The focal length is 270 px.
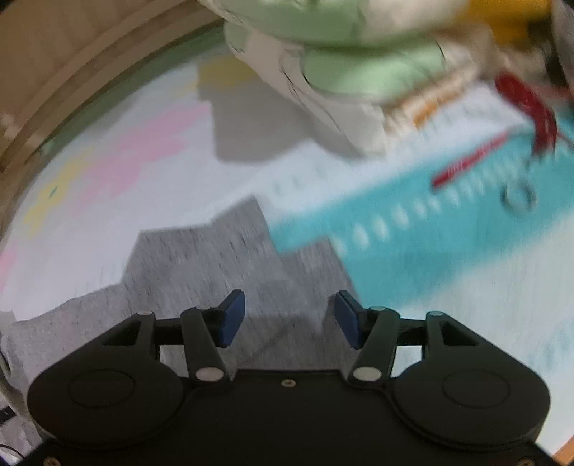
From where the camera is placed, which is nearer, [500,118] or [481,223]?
[481,223]

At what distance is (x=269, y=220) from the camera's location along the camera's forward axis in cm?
24.1

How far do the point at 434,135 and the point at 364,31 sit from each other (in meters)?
0.133

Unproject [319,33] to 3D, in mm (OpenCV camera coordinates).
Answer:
(21, -157, 156)

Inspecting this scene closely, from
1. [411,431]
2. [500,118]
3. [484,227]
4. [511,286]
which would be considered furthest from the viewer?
[500,118]

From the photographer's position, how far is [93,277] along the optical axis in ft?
0.931

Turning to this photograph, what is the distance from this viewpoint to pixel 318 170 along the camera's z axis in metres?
0.257

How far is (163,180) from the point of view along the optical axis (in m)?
0.336

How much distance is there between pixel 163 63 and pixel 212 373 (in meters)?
1.149

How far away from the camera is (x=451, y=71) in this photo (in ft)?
0.661

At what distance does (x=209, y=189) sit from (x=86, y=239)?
0.247 metres

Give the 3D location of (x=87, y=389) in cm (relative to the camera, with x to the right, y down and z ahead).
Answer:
(-4.8, 3.5, 4.1)

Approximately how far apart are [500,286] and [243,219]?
230 millimetres

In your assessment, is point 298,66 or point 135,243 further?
point 135,243

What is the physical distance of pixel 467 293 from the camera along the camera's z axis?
0.157 metres

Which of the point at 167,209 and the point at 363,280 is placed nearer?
the point at 363,280

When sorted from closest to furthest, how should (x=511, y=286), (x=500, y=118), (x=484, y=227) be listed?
(x=511, y=286)
(x=484, y=227)
(x=500, y=118)

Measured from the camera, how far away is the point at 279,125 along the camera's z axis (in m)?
0.319

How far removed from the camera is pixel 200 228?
0.262 meters

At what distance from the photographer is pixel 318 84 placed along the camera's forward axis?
0.678 feet

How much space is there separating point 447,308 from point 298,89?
23.4cm

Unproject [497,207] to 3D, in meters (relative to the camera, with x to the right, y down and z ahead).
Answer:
(0.176, -0.030, 0.178)

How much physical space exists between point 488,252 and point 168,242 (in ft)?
0.988
